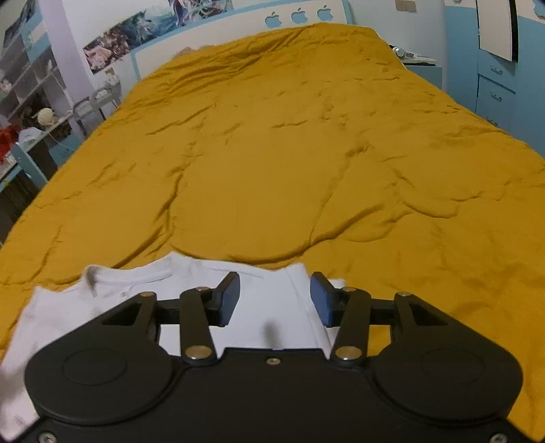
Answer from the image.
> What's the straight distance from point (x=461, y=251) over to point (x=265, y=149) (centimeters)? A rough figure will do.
Roughly 34 cm.
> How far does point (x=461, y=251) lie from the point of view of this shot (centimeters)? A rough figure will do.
About 19 cm from the camera.
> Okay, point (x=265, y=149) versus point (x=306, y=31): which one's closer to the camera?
Point (x=265, y=149), it seems.
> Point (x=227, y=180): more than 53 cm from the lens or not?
No.
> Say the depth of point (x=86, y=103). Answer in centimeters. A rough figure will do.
Approximately 117 cm.
